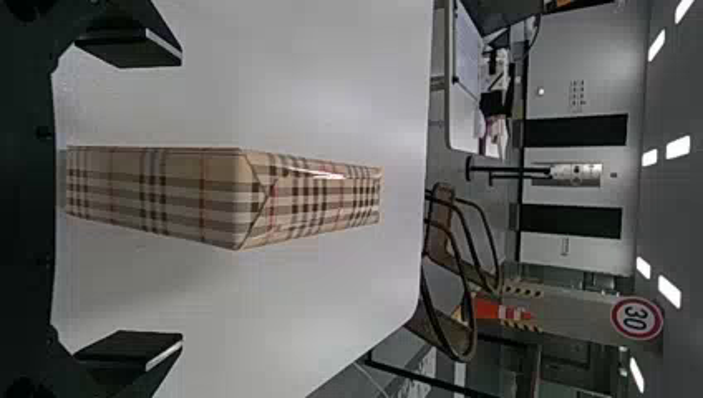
How wide should I open the fingers to get around the plaid box? Tell me briefly.

0.029 metres, roughly.

Figure out the length of the plaid box. Tell me briefly.

I'd put the plaid box at 0.139 metres.

